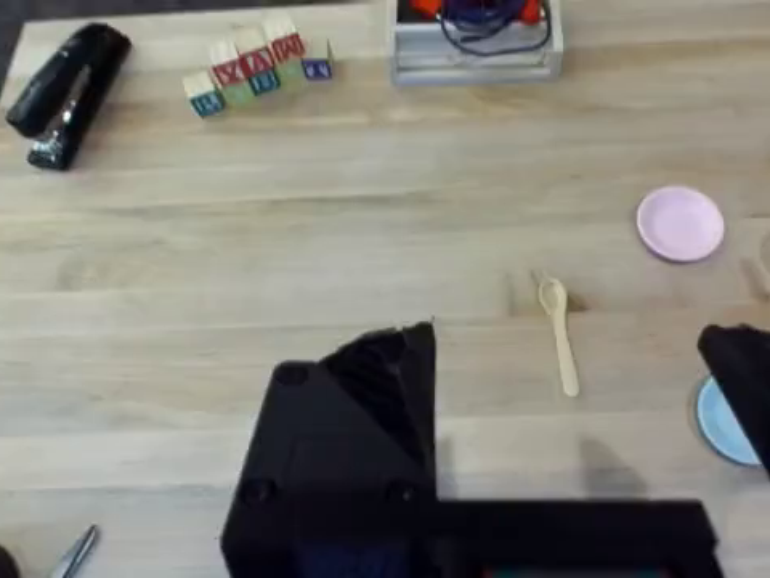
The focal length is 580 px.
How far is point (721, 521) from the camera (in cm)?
46.1
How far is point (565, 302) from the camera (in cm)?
53.3
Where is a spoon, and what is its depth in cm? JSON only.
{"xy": [554, 296], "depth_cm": 53.8}
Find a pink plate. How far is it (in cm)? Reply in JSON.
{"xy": [682, 225], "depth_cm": 55.4}
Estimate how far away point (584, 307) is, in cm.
53.3
